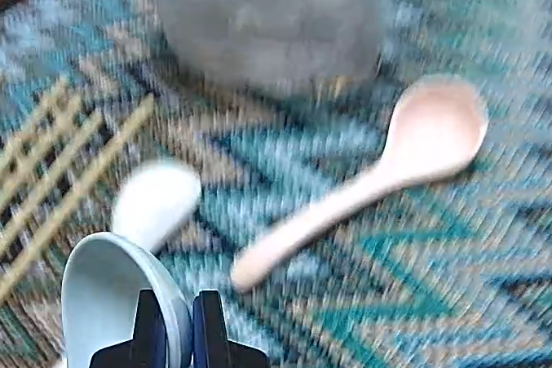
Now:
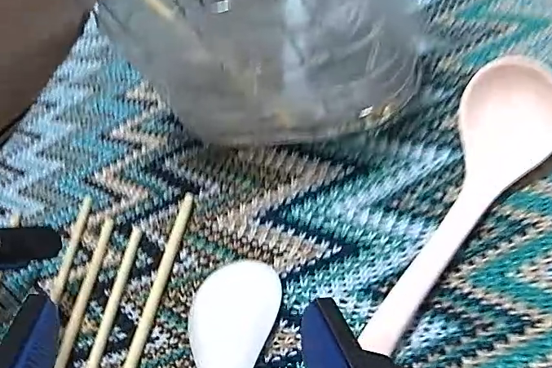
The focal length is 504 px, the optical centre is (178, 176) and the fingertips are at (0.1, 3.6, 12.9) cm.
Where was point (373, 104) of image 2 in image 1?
[327, 76]
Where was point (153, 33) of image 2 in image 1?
out of view
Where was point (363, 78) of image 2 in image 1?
[326, 51]
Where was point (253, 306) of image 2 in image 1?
[173, 199]
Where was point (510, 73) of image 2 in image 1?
[451, 91]
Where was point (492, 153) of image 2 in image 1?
[408, 148]
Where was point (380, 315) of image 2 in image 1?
[269, 238]
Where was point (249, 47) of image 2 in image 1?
out of view
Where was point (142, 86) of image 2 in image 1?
out of view
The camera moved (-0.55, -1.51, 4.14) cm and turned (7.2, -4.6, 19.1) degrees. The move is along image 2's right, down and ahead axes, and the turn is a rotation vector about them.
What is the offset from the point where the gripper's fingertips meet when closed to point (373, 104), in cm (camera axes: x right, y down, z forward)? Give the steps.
In image 1: (327, 76)
Lens distortion: too large to triangulate
Depth ≈ 21.5 cm
Right of the camera ≈ 8.8 cm
Down from the camera ≈ -3.2 cm
From the fingertips = (right, down, depth) - fingertips = (8.8, -3.2, 21.5) - (0.1, 3.6, 12.9) = (8.7, -6.8, 8.6) cm
Between the fingers? no
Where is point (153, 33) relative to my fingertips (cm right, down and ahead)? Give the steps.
In image 1: out of view, so can't triangulate
Depth ≈ 21.8 cm
Right of the camera = (x - centre x) × depth / focal length = (153 - 178) × 21.8 / 504 = -1.1 cm
Down from the camera = (y - centre y) × depth / focal length = (33 - 176) × 21.8 / 504 = -6.2 cm
From the fingertips = (right, down, depth) - fingertips = (-1.1, -6.2, 21.8) - (0.1, 3.6, 12.9) = (-1.2, -9.8, 8.9) cm
Between the fingers? no
